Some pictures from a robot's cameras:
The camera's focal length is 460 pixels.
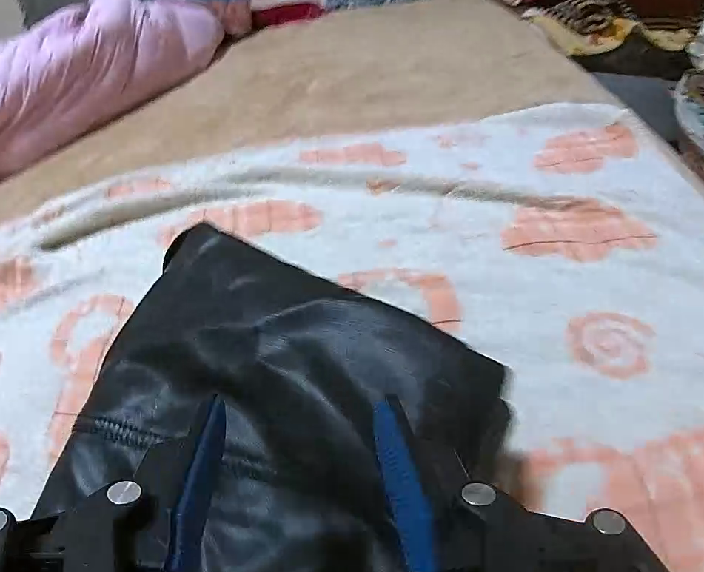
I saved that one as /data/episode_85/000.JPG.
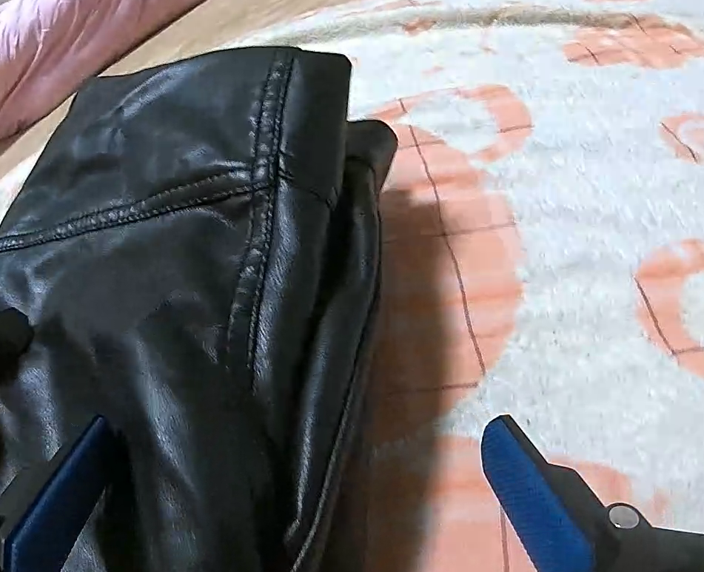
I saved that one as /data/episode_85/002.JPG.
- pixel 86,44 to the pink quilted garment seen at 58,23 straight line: 85 mm
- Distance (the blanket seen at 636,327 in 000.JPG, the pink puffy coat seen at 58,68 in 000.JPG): 1080 mm
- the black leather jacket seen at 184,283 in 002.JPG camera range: 131 mm
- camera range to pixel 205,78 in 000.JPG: 1005 mm
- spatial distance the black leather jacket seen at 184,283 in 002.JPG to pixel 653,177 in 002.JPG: 225 mm
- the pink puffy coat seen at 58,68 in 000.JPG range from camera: 753 mm
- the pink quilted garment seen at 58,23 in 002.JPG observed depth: 705 mm
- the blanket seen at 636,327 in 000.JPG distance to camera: 290 mm
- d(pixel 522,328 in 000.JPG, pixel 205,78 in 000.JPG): 1004 mm
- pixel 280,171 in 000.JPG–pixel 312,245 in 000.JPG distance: 147 mm
